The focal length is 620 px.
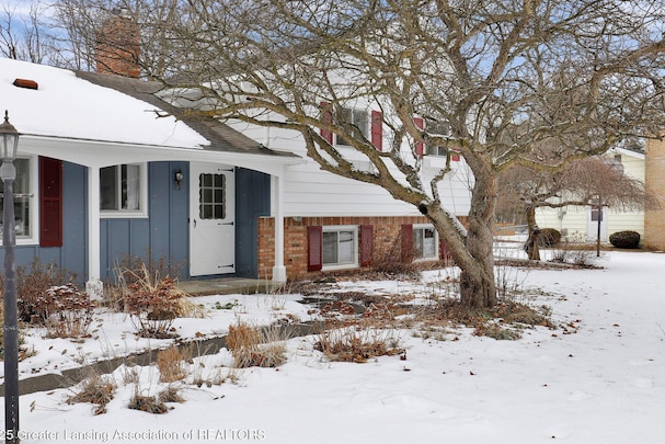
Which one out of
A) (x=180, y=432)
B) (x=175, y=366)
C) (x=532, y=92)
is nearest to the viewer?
(x=180, y=432)

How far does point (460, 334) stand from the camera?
6901mm

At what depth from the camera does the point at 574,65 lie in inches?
260

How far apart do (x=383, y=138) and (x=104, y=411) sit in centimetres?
1004

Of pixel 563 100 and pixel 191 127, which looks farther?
pixel 191 127

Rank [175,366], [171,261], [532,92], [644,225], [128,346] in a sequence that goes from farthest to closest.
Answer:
1. [644,225]
2. [171,261]
3. [532,92]
4. [128,346]
5. [175,366]

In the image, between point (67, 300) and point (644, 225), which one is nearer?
point (67, 300)

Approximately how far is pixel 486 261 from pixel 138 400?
17.0 ft

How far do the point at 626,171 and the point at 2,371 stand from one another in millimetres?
24835

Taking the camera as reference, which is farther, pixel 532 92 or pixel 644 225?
pixel 644 225

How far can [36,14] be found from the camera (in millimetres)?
19993

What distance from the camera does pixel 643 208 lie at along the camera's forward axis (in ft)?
55.7

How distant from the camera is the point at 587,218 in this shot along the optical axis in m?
26.3

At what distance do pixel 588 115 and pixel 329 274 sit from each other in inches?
260

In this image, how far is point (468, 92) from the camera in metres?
7.49

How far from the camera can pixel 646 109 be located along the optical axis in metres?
6.83

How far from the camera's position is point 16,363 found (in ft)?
12.7

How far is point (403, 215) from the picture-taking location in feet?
46.2

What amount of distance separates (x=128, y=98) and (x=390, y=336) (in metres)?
6.97

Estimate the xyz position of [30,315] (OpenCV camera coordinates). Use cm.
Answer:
(-347, 107, 710)

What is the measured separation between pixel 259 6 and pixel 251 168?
3974 millimetres

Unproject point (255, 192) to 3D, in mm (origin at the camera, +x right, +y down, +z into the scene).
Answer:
(-1422, -548, 11478)

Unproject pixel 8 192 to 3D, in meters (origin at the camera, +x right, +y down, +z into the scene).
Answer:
(-2.02, -0.18, 3.86)
